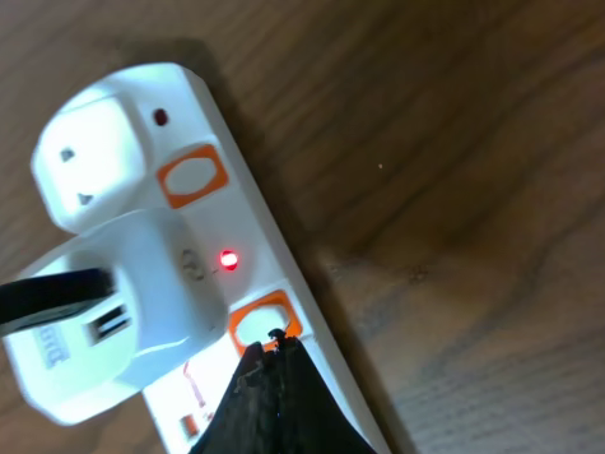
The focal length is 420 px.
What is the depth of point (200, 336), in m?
0.113
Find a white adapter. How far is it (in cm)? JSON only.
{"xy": [91, 357], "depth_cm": 11.5}
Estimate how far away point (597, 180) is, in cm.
12.4
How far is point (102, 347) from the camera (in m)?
0.114
